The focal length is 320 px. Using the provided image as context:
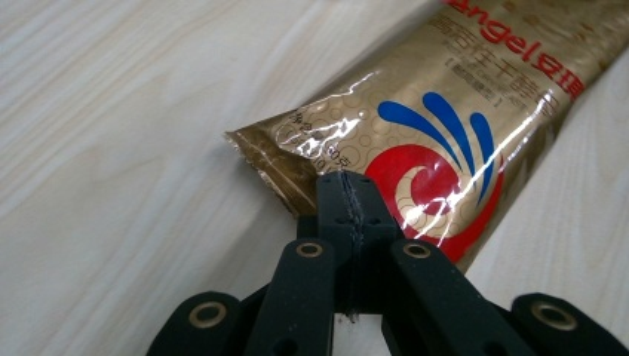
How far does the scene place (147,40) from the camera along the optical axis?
0.136 meters

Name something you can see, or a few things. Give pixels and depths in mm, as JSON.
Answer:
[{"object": "packet", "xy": [438, 126], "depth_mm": 99}]

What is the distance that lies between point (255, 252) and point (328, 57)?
0.304ft

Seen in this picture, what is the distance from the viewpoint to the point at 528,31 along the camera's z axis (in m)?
0.134

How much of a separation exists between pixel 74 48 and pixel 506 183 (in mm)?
171

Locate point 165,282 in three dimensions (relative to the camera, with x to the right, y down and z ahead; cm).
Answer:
(-5.0, 3.5, 10.8)

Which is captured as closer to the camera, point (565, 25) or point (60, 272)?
point (60, 272)

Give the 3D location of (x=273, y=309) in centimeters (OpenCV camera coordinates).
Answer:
(-0.7, 2.2, 5.4)

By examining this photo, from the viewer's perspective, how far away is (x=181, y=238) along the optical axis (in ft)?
0.371

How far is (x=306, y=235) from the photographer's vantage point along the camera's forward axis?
84 millimetres

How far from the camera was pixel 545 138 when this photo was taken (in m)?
0.113

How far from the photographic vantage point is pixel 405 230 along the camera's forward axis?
93mm

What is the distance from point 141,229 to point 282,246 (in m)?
0.050

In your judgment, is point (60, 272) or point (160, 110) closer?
point (60, 272)

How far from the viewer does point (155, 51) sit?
0.444 ft

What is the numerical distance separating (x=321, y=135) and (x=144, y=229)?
0.070 metres

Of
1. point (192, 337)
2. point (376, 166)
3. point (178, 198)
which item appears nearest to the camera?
point (192, 337)

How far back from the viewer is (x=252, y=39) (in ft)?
0.475
